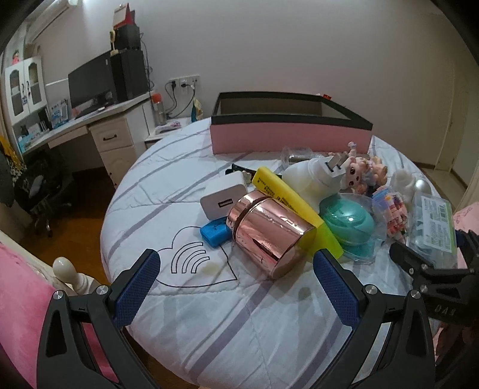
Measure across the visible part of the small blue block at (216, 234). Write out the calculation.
Physical size ≈ 2.1 cm
Opposite edges: (211, 221), (221, 245)
Size in pixels = √((221 − 211)² + (245 − 221)²) = 26 px
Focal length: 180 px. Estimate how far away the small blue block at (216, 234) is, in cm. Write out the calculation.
Distance from the camera = focal length × physical size ÷ size in pixels = 180 × 2.1 ÷ 26 = 14.5 cm
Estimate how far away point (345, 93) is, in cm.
120.6
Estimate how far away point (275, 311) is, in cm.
10.1
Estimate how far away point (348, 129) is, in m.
0.24
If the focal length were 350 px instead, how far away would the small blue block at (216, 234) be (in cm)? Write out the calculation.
Distance from the camera = focal length × physical size ÷ size in pixels = 350 × 2.1 ÷ 26 = 28.3 cm
